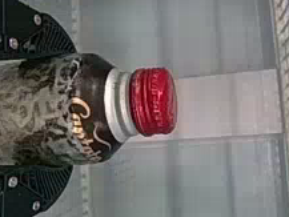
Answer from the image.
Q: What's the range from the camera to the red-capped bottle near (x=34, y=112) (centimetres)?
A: 13.5 centimetres.
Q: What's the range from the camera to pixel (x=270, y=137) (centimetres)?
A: 36.7 centimetres.
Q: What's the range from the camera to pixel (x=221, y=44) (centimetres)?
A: 39.2 centimetres.
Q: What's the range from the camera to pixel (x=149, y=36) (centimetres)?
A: 42.1 centimetres.
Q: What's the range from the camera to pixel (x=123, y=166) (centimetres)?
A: 42.9 centimetres.
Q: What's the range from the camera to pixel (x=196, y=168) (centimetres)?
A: 39.9 centimetres.
